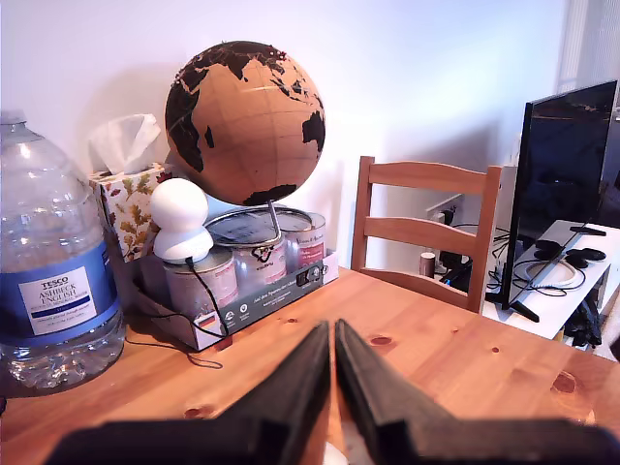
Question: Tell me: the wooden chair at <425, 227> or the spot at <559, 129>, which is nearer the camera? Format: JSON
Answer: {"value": "wooden chair at <425, 227>"}

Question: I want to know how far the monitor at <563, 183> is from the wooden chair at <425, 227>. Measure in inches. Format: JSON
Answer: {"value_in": 29.7}

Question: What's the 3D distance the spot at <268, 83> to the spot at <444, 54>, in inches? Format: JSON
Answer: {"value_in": 37.6}

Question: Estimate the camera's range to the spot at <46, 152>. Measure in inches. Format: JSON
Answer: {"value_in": 20.7}

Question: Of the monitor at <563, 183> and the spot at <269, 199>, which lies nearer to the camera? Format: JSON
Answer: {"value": "spot at <269, 199>"}

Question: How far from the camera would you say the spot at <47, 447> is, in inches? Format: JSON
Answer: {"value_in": 19.1}

